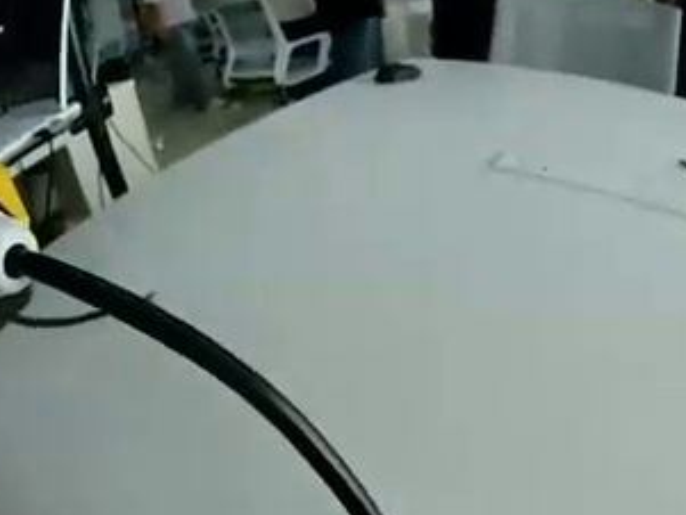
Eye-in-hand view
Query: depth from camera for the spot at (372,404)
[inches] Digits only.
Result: 11
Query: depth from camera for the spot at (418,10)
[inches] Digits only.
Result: 136
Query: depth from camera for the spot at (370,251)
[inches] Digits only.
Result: 16
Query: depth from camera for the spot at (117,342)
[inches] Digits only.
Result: 14
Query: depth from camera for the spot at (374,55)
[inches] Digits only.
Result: 108
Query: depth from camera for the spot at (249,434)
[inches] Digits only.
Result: 11
